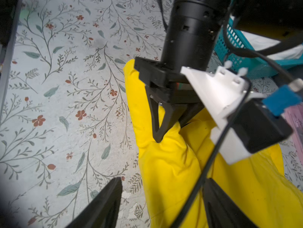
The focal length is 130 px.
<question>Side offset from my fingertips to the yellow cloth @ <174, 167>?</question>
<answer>right by 0.011 m</answer>
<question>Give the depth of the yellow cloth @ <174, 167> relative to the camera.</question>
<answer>0.150 m</answer>
